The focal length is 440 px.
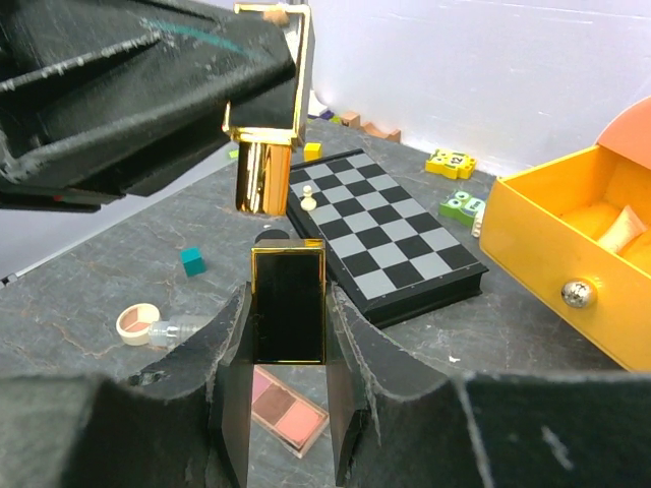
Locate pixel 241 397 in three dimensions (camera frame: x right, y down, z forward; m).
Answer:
(-0.019, 0.034, 0.097)

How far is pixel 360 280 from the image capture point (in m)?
0.493

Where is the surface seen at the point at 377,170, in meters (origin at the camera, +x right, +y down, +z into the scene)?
(0.078, -0.111, 0.671)

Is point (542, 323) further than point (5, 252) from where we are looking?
No

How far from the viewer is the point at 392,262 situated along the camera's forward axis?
51.3 cm

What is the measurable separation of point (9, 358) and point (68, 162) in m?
0.479

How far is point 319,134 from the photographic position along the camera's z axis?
0.854 metres

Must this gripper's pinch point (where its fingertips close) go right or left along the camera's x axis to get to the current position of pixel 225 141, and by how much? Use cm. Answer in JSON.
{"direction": "left", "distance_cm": 2.4}

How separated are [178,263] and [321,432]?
304 mm

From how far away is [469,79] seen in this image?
27.39 inches

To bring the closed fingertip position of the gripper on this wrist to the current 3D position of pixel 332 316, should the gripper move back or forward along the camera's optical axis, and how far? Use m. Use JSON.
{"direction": "back", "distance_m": 0.035}

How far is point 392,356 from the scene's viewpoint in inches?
3.42

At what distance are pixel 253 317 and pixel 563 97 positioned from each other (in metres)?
0.645

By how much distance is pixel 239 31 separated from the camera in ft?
0.389

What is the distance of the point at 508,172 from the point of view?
72.3 cm

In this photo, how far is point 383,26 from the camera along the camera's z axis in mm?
747

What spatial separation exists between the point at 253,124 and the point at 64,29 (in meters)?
0.061

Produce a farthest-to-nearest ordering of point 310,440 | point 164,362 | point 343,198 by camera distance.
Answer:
point 343,198 → point 310,440 → point 164,362

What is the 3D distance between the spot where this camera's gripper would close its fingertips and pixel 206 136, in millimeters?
61

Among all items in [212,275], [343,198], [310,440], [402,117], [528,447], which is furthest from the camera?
[402,117]

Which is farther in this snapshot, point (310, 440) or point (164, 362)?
point (310, 440)

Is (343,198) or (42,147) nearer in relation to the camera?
(42,147)

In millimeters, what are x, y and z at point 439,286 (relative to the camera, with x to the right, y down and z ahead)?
(123, 46, 484)

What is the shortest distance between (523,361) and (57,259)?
1.973 ft

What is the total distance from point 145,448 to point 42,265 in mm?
660

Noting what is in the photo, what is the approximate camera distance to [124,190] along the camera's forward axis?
6.10 inches

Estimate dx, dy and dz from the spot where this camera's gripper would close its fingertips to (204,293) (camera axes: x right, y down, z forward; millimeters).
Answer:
(-138, 44, 389)
